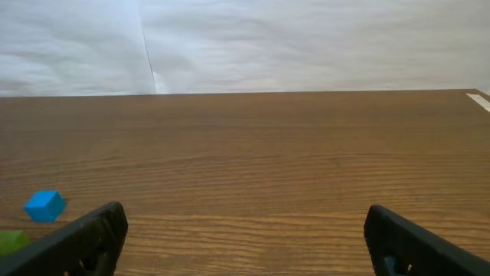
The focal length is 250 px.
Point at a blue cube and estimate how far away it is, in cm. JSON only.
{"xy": [44, 205], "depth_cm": 30.0}
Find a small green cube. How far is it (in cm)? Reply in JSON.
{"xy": [14, 238], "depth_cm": 25.8}
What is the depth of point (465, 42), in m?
0.549
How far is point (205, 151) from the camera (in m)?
0.423
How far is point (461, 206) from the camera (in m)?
0.307
